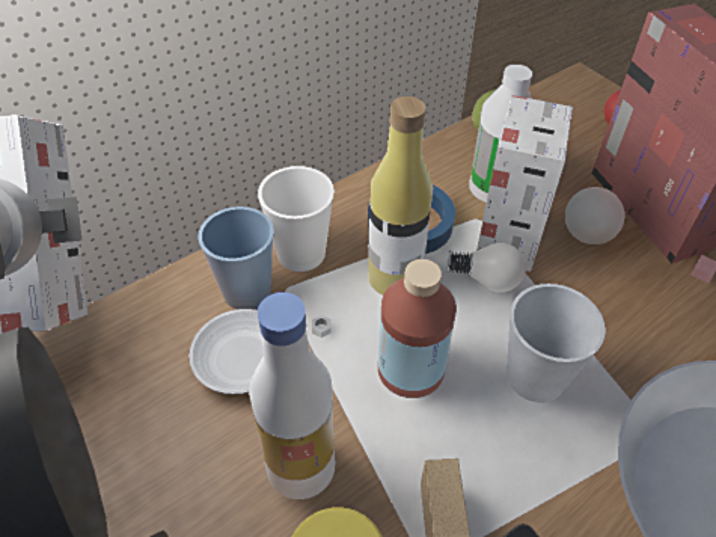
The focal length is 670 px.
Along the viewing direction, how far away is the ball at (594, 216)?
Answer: 73.1 cm
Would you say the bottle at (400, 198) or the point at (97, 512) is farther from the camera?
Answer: The bottle at (400, 198)
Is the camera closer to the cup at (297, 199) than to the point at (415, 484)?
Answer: No
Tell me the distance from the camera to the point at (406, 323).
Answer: 56.8 cm
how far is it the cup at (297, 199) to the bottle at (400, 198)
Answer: 16.7 cm
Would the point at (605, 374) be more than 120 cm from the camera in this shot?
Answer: No
